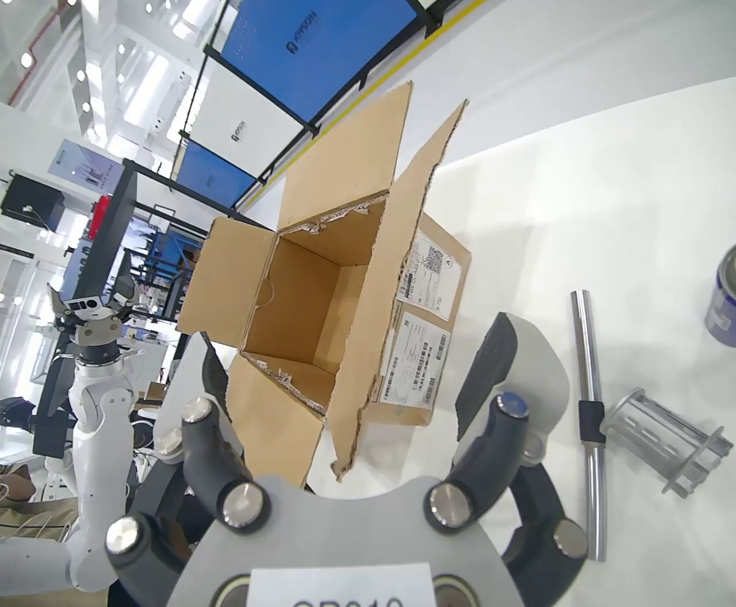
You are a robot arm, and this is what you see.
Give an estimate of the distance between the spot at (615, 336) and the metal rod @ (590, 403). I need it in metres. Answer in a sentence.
The actual distance between the spot at (615, 336) and the metal rod @ (590, 403) is close to 0.064 m.
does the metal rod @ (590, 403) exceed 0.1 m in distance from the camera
Yes
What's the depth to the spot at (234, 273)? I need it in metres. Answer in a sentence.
Seen from the camera, the spot at (234, 273) lies at a depth of 0.496 m.
